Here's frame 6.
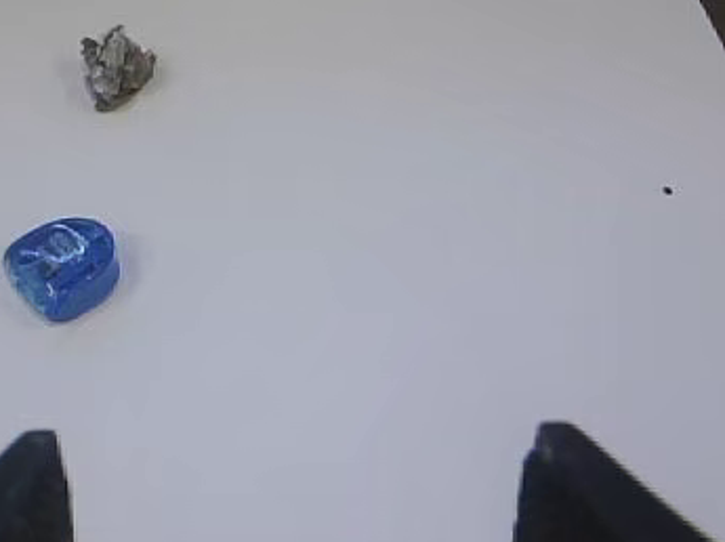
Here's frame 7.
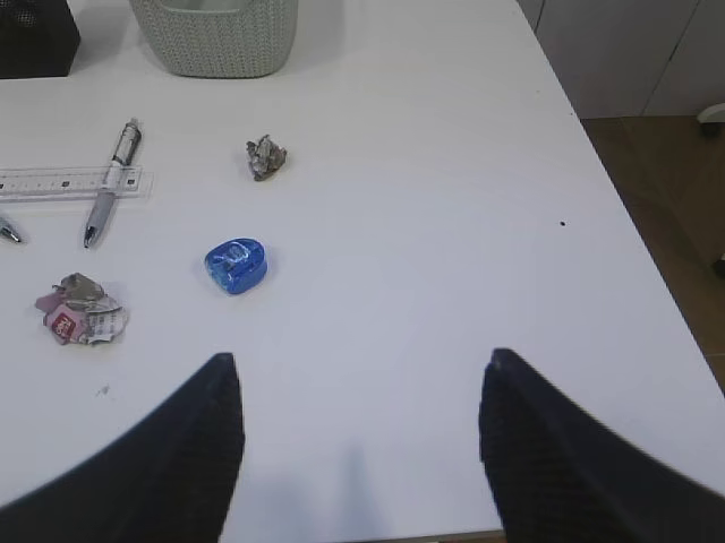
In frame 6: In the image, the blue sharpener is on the left.
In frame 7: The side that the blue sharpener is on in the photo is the left.
